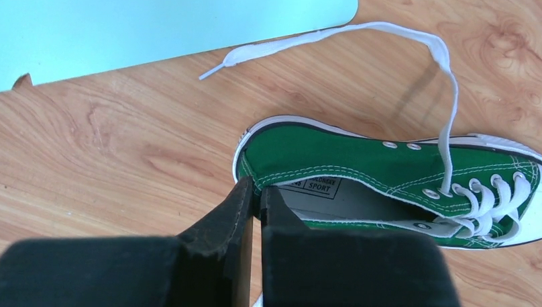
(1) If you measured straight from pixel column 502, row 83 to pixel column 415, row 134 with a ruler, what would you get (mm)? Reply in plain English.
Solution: A string stretched from pixel column 502, row 83 to pixel column 415, row 134 would measure 77 mm.
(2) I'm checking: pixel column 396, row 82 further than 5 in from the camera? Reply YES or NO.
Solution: YES
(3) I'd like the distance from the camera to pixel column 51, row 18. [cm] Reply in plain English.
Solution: The distance between the lens and pixel column 51, row 18 is 16.0 cm.
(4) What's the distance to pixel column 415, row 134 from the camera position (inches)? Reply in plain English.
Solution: In camera coordinates, pixel column 415, row 134 has a depth of 8.7 in.
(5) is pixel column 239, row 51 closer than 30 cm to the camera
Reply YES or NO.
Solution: YES
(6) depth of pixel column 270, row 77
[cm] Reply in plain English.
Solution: In camera coordinates, pixel column 270, row 77 has a depth of 19.1 cm.
